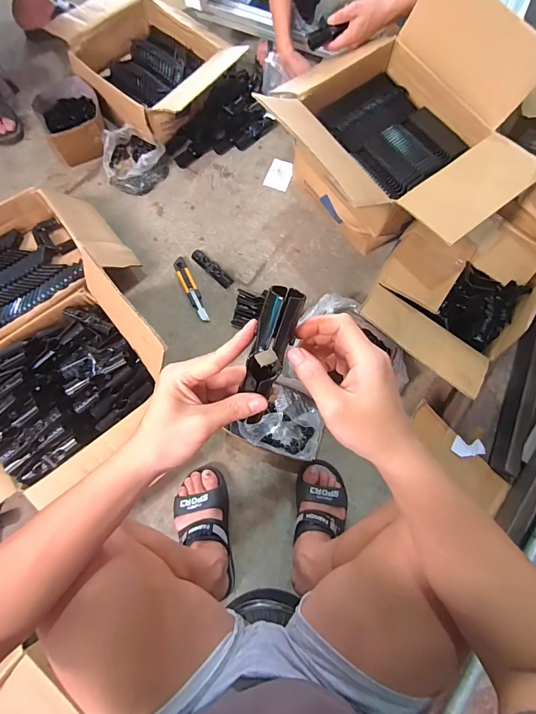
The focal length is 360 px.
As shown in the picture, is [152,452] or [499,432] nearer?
[152,452]

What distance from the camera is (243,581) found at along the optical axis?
750mm

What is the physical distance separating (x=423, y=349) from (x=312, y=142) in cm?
42.9

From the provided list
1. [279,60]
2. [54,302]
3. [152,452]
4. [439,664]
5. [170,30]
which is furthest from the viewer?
[170,30]

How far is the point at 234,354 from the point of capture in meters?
0.321

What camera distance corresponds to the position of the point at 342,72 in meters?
0.769

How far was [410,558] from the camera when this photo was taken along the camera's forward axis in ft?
1.232

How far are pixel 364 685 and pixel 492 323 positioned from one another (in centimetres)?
67.9

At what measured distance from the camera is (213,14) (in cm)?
102.3

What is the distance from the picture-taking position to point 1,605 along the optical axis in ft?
0.977

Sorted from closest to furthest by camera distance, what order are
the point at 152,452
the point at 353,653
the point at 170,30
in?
1. the point at 152,452
2. the point at 353,653
3. the point at 170,30

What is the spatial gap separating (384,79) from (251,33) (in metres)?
0.495

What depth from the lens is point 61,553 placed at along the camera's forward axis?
308mm

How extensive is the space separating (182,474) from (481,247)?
84.4cm

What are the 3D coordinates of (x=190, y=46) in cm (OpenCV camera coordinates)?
(-22.2, -88.9, 104.4)

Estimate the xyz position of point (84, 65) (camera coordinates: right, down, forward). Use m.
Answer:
(-0.491, -0.780, 0.976)

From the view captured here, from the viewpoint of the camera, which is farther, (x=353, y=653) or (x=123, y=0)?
(x=123, y=0)

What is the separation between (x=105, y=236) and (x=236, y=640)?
86.3 centimetres

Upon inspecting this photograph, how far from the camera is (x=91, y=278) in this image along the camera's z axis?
0.711 metres

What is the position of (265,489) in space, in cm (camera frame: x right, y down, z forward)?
(-0.5, 29.0, 79.9)

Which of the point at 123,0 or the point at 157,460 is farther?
the point at 123,0

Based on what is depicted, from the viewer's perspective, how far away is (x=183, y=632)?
447mm

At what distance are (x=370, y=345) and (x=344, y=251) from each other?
2.443ft
